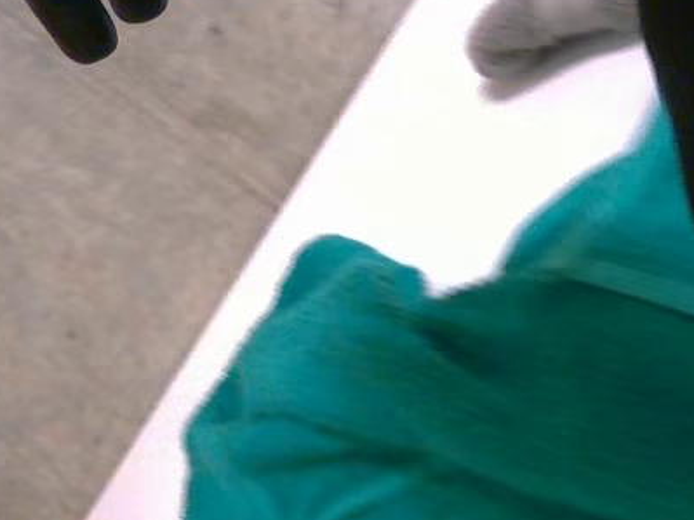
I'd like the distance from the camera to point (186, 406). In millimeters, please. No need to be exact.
553mm.
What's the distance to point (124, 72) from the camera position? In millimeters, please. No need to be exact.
595mm.
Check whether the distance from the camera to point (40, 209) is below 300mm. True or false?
False.
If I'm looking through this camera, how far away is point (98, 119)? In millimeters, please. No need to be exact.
587mm.
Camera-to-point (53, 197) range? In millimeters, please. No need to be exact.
573mm.
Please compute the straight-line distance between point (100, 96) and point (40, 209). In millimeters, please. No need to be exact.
110mm.
